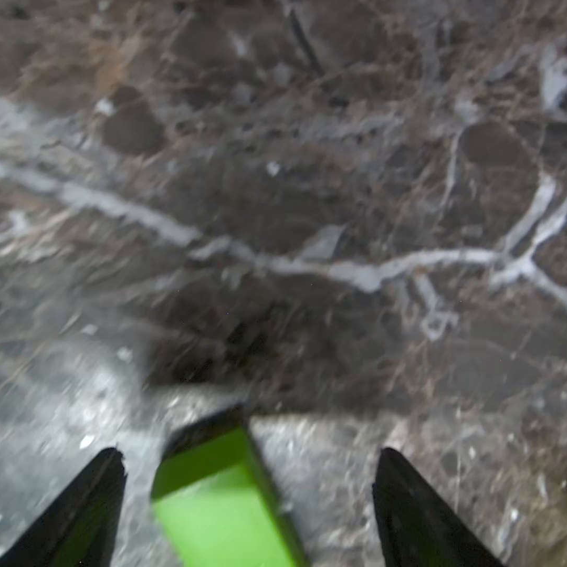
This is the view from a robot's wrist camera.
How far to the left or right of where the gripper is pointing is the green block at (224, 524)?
6 millimeters left.
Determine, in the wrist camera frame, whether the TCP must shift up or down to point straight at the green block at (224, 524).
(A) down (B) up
(A)
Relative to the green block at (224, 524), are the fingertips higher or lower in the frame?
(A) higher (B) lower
(A)
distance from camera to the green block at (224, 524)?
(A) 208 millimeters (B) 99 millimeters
(B)
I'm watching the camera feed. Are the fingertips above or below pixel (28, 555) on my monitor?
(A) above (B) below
(A)
